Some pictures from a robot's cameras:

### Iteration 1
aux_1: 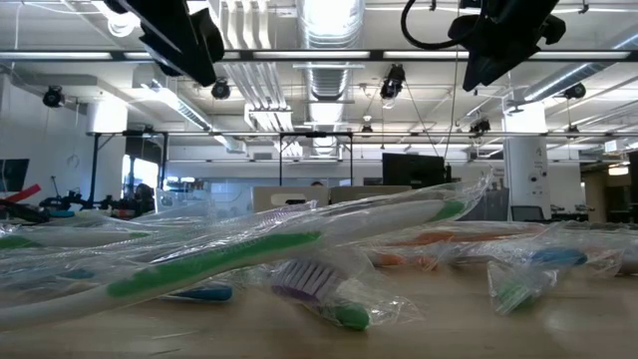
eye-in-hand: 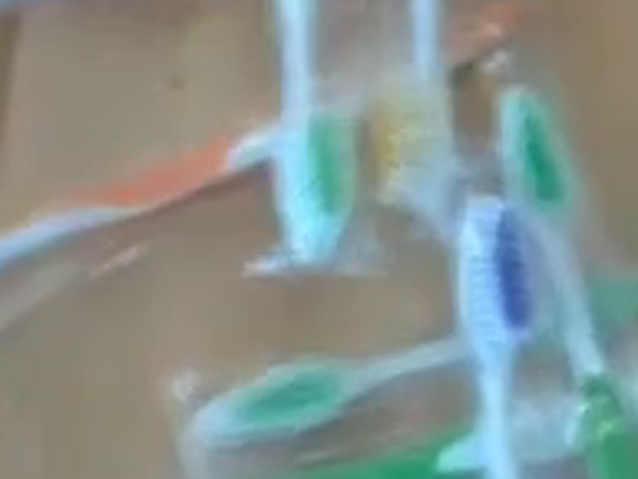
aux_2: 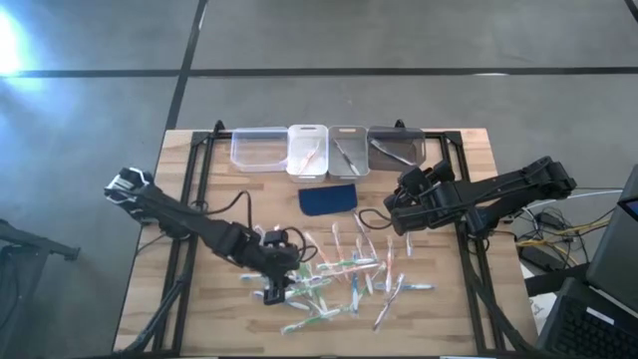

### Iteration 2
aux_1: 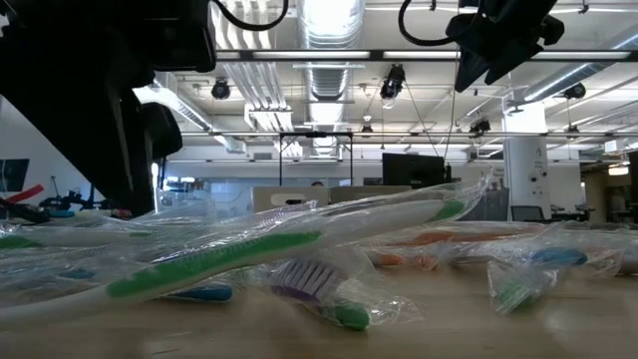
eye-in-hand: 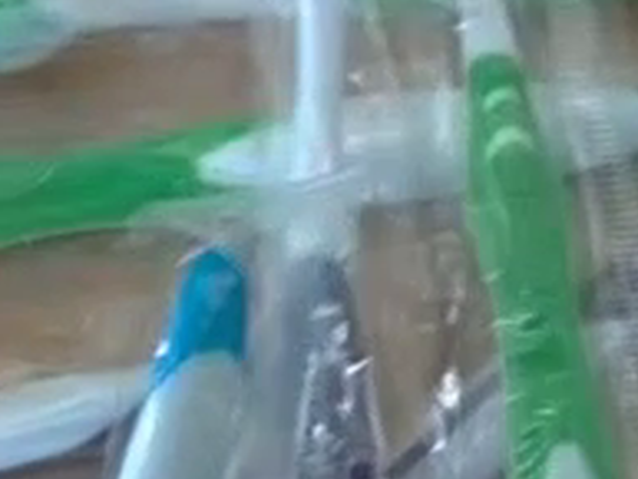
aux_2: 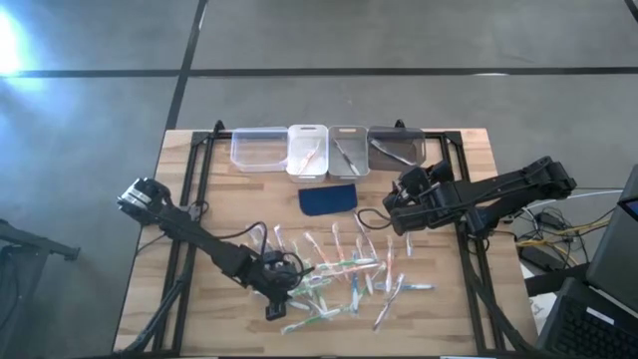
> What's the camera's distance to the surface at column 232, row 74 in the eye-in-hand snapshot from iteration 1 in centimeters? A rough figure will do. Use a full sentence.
In camera coordinates, the surface at column 232, row 74 in the eye-in-hand snapshot from iteration 1 has a depth of 26 cm.
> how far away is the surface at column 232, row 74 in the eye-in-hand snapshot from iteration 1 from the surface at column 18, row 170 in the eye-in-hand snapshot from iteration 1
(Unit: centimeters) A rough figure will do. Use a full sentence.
From the surface at column 18, row 170 in the eye-in-hand snapshot from iteration 1 to the surface at column 232, row 74 in the eye-in-hand snapshot from iteration 1 it is 5 cm.
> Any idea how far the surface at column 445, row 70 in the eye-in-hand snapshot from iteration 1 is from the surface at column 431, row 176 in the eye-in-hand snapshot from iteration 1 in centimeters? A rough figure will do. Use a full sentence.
distance from the surface at column 445, row 70 in the eye-in-hand snapshot from iteration 1 to the surface at column 431, row 176 in the eye-in-hand snapshot from iteration 1 is roughly 3 cm
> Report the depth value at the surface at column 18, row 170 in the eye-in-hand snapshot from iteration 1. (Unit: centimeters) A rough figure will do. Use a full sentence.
The photo places the surface at column 18, row 170 in the eye-in-hand snapshot from iteration 1 at a depth of 26 cm.
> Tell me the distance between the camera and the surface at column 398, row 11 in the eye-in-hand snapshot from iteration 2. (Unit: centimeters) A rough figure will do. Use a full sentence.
The z-distance from the camera to the surface at column 398, row 11 in the eye-in-hand snapshot from iteration 2 is 15 cm.
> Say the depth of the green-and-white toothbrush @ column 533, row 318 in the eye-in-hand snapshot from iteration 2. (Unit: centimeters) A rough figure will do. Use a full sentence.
The z-distance from the camera to the green-and-white toothbrush @ column 533, row 318 in the eye-in-hand snapshot from iteration 2 is 13 cm.
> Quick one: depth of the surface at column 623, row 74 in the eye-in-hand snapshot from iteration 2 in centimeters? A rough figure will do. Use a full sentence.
The photo places the surface at column 623, row 74 in the eye-in-hand snapshot from iteration 2 at a depth of 15 cm.
